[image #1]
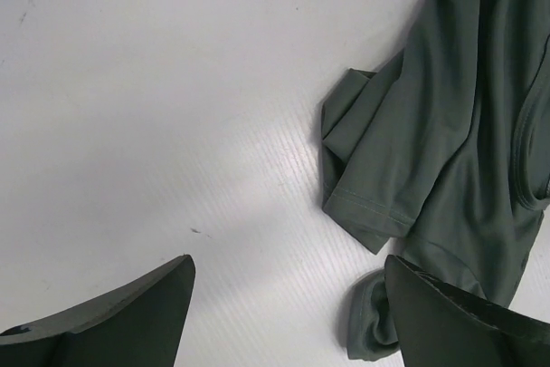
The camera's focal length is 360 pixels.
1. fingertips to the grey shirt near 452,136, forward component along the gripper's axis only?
around 13.3 centimetres
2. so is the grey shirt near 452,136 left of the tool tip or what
no
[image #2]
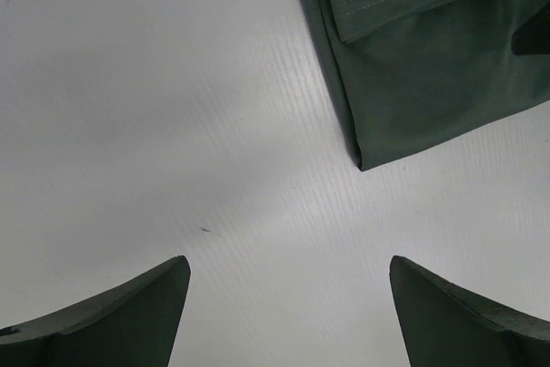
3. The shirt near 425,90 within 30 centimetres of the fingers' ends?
yes
